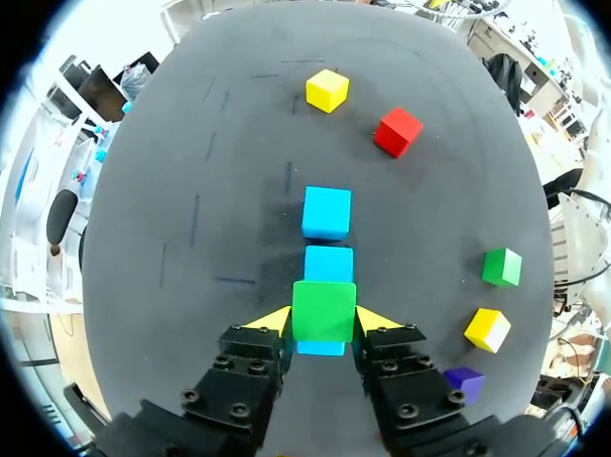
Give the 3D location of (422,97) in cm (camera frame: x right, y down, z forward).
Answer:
(14.4, -16.7, 19.9)

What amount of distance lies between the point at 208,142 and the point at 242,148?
43 mm

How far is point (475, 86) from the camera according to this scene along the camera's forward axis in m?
0.211

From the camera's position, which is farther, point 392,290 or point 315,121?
point 315,121

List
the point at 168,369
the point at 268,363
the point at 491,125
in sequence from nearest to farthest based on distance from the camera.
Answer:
the point at 268,363 → the point at 168,369 → the point at 491,125

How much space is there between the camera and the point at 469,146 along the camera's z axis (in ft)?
0.594

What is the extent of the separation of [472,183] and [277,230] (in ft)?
0.669

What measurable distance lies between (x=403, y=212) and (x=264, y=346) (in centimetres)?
15.0

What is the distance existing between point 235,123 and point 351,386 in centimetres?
27.1

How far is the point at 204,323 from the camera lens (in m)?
0.153

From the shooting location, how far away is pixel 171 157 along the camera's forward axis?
191mm

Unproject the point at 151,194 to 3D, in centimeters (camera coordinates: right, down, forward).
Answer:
(-16.6, -3.6, 18.2)

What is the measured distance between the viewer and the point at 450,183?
0.171m

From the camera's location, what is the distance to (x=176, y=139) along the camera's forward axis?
0.645ft

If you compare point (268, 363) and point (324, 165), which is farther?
point (324, 165)

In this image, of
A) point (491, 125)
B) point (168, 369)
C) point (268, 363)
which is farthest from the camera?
point (491, 125)

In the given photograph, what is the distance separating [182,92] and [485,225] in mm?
413

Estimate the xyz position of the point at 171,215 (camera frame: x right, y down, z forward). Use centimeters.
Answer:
(-12.9, -1.2, 17.5)

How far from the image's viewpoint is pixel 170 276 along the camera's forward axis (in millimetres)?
163

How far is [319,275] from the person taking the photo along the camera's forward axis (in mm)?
129

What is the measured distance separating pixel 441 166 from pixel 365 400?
232mm

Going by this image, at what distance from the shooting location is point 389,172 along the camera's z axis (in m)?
0.175

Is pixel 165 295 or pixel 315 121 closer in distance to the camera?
pixel 165 295
